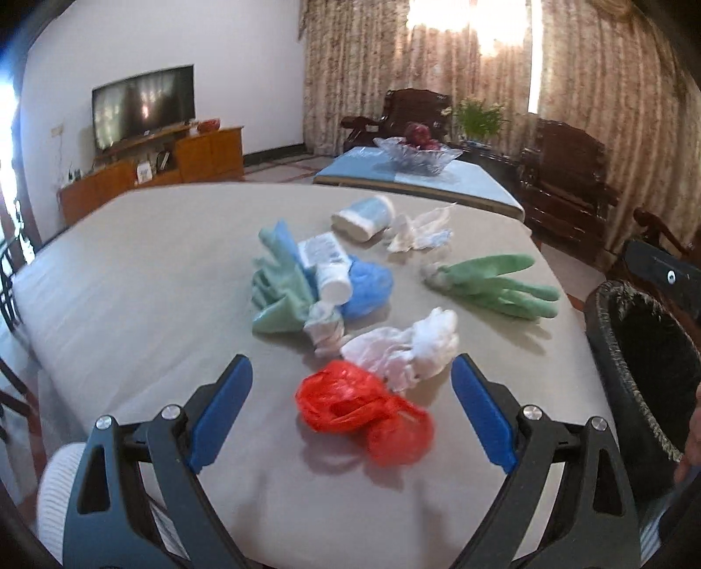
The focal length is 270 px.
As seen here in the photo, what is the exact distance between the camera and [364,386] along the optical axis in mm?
146

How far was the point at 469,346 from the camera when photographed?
0.739 ft

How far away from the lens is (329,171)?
71.1 centimetres

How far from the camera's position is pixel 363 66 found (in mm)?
2518

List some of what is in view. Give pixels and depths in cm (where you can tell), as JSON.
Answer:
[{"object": "white tube", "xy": [335, 282], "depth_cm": 21.3}, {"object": "green glove", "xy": [490, 280], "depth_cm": 24.5}, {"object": "grey table", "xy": [131, 272], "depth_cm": 30.2}, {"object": "black bin", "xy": [644, 363]}, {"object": "red plastic bag", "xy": [363, 412], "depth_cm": 13.8}, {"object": "tipped cup", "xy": [363, 216], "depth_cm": 36.7}]

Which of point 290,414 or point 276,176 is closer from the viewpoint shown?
point 290,414

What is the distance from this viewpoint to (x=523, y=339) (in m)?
0.231

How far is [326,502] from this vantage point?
123 millimetres

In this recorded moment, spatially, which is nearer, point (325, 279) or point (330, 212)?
point (325, 279)

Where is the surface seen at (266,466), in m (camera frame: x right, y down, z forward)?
(-0.056, 0.115, 0.138)

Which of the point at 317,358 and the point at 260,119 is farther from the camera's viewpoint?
the point at 260,119

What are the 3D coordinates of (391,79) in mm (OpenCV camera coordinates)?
(450, -2429, 2430)

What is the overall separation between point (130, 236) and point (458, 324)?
0.596m

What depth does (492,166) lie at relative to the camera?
6.117 ft

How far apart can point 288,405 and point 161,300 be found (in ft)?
0.686

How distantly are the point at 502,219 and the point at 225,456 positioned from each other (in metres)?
0.592

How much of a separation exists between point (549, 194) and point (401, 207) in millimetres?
1728

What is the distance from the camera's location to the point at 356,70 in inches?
102.09
